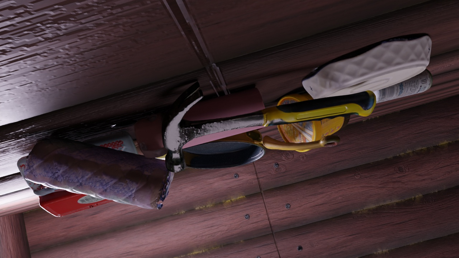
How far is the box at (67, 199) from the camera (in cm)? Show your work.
Opposite edges: (25, 182), (138, 152)
Actual size across the view ≈ 21.6 cm
Apparent size = sqrt((138 - 25)^2 + (182 - 152)^2) = 117 px
Focal length ≈ 330 px
Depth = focal length * actual size / apparent size = 330 * 21.6 / 117 = 60.9 cm
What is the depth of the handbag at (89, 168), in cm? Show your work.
Opposite edges: (26, 156), (169, 187)
Actual size across the view ≈ 22.2 cm
Apparent size = sqrt((169 - 26)^2 + (187 - 156)^2) = 146 px
Depth = focal length * actual size / apparent size = 330 * 22.2 / 146 = 50.2 cm
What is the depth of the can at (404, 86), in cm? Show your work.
Opposite edges: (376, 101), (431, 77)
Actual size across the view ≈ 13.6 cm
Apparent size = sqrt((431 - 376)^2 + (101 - 77)^2) = 60 px
Depth = focal length * actual size / apparent size = 330 * 13.6 / 60 = 74.8 cm
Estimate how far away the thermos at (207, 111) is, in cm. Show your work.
Opposite edges: (136, 141), (263, 104)
Actual size across the view ≈ 20.5 cm
Apparent size = sqrt((263 - 136)^2 + (141 - 104)^2) = 132 px
Depth = focal length * actual size / apparent size = 330 * 20.5 / 132 = 51.2 cm
